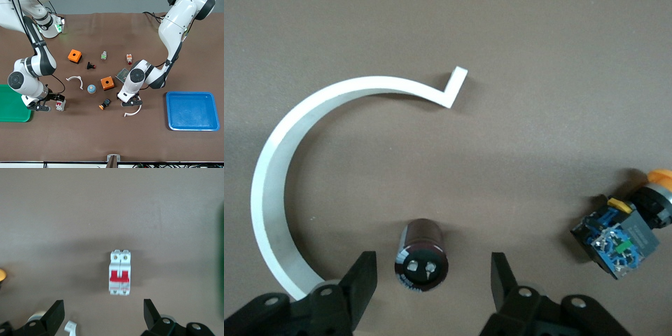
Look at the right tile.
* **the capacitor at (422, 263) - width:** 0.027 m
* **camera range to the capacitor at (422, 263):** 0.147 m
